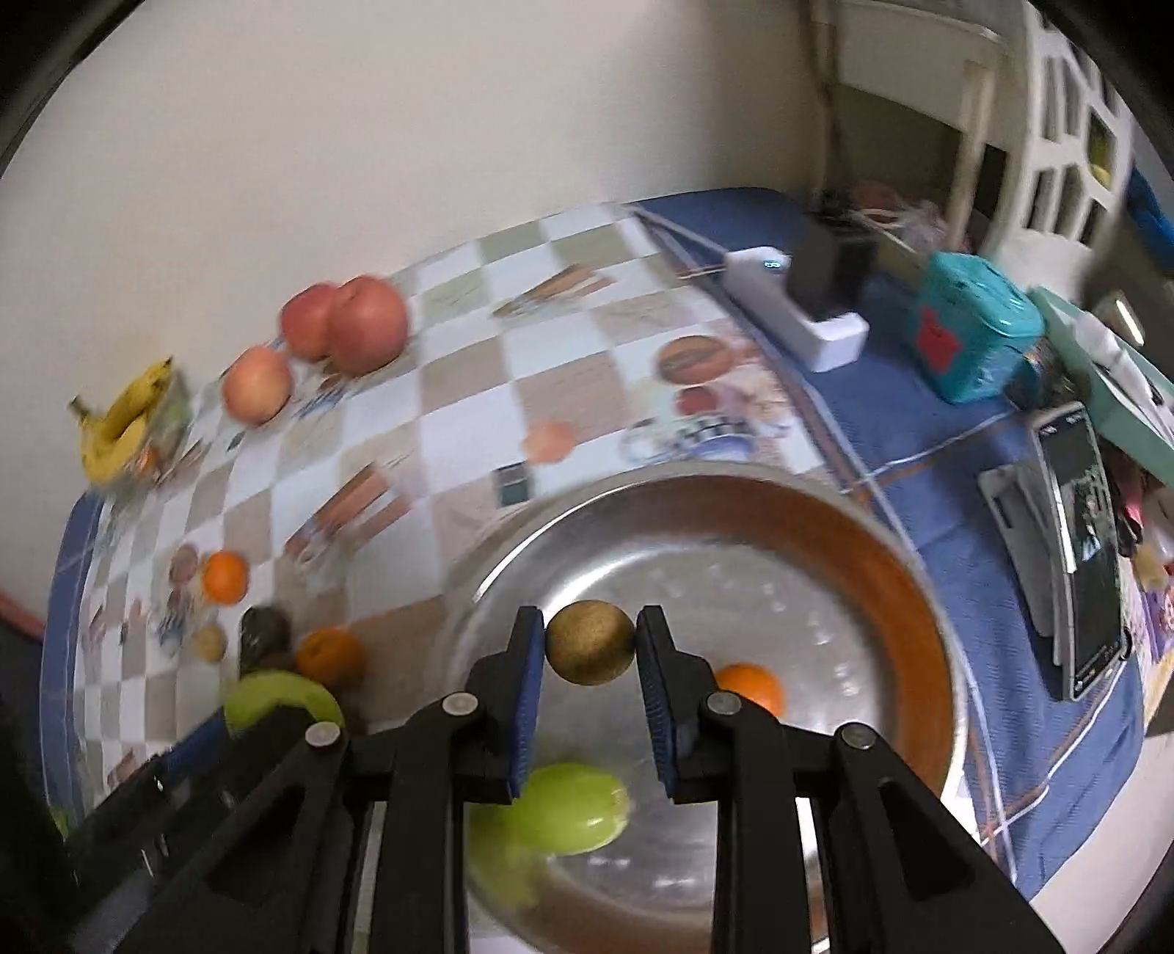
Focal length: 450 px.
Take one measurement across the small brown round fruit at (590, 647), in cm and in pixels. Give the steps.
True span ≈ 2.5 cm
Edge pixels: (590, 599), (590, 686)
Span in pixels = 686 − 599 = 87 px
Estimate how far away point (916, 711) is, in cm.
14.6
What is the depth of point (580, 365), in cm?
27.9
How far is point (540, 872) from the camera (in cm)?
14.6
